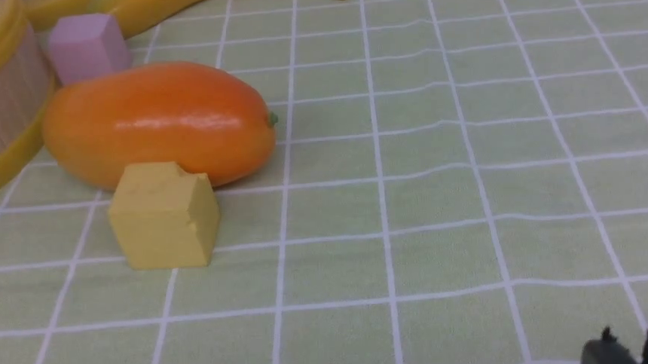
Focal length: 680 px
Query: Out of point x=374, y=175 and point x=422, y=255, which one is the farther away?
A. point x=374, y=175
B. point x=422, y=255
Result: A
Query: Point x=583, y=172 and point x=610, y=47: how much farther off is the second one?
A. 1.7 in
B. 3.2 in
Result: B
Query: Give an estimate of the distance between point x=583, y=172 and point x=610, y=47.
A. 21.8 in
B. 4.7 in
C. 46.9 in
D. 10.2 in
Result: B
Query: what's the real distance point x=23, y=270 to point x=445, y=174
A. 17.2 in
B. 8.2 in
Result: B
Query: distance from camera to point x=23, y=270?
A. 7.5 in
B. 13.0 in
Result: B
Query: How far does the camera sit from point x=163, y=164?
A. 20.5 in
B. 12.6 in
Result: B
